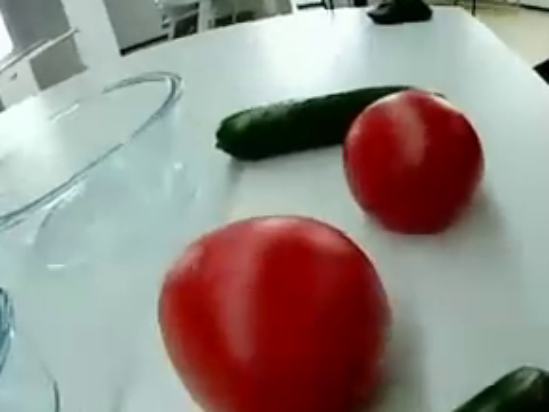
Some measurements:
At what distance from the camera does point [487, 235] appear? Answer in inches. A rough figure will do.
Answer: Roughly 7in from the viewpoint.
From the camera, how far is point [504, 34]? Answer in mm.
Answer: 2775mm, roughly.
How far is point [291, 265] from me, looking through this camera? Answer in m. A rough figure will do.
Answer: The camera is 0.11m from point [291, 265].
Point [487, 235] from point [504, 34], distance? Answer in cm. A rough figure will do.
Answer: It's about 349cm.
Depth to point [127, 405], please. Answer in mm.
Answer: It's roughly 150mm from the lens.
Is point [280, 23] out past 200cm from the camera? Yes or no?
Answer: no
